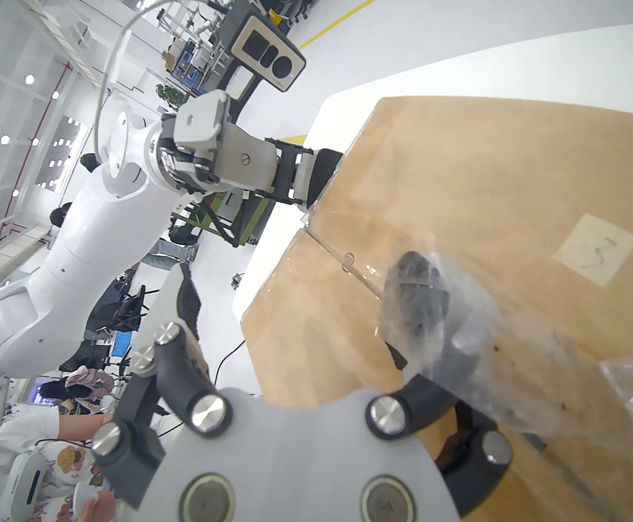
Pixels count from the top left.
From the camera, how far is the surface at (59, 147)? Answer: 474.1 cm
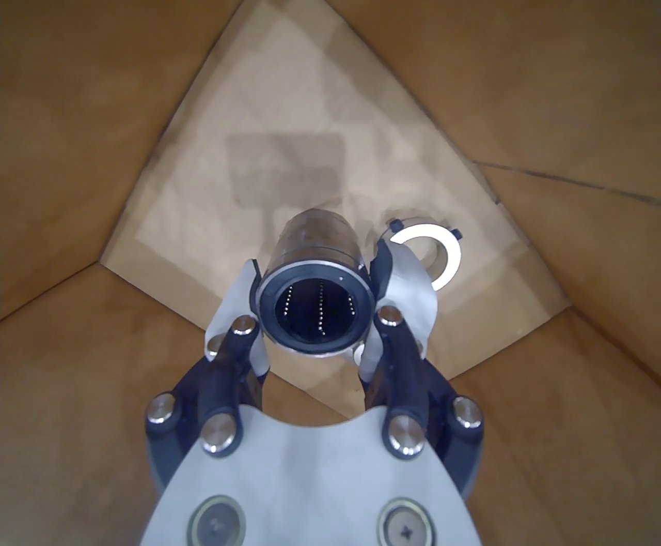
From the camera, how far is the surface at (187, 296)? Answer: 18.5 cm
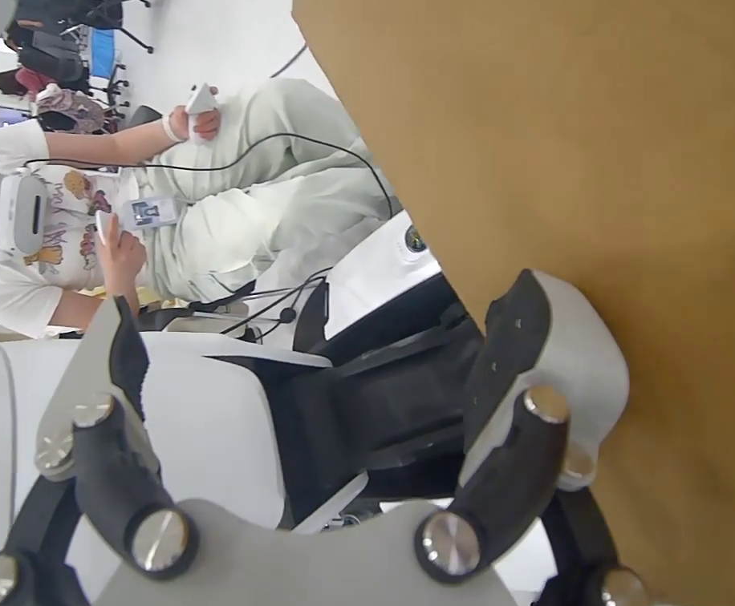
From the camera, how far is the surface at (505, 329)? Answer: 10.2 cm
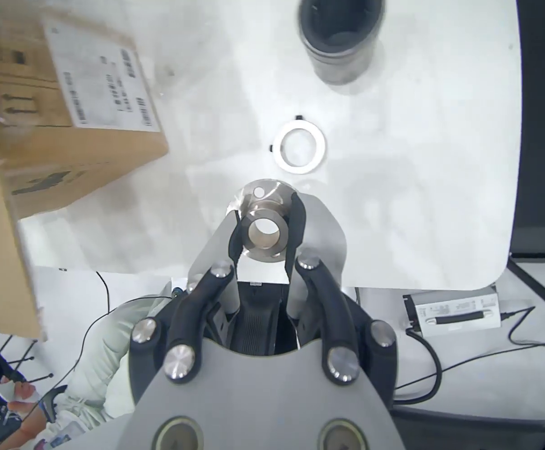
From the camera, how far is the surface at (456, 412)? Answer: 85.9 cm
